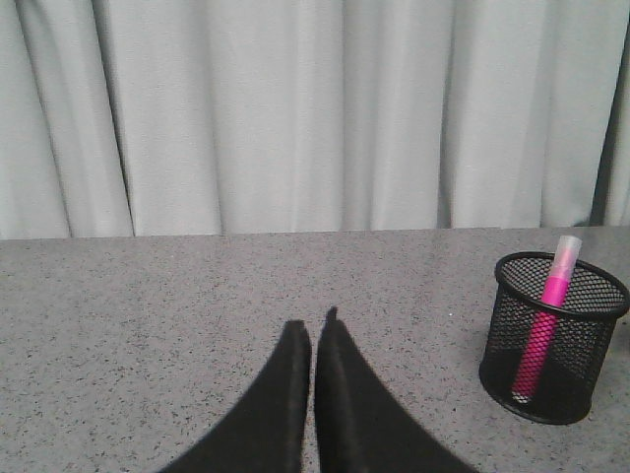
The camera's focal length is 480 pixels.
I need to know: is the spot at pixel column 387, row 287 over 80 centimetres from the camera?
Nope
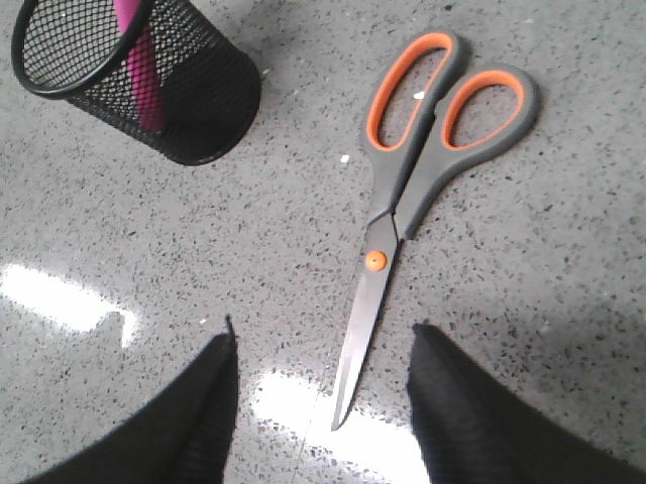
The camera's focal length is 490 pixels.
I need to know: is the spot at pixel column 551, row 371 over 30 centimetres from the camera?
Nope
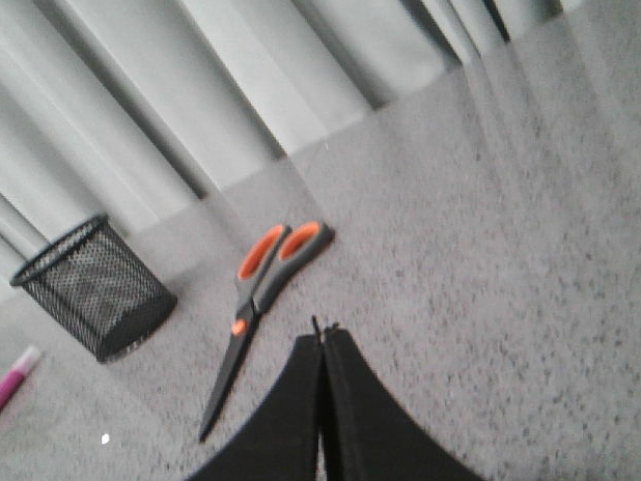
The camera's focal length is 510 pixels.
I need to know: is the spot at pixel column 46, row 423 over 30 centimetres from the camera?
Yep
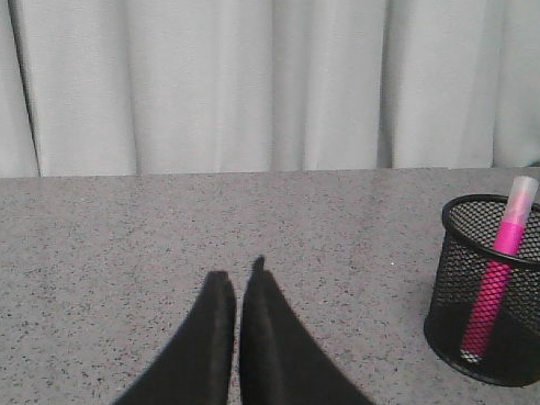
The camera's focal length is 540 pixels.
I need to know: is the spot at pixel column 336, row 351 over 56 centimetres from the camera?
Nope
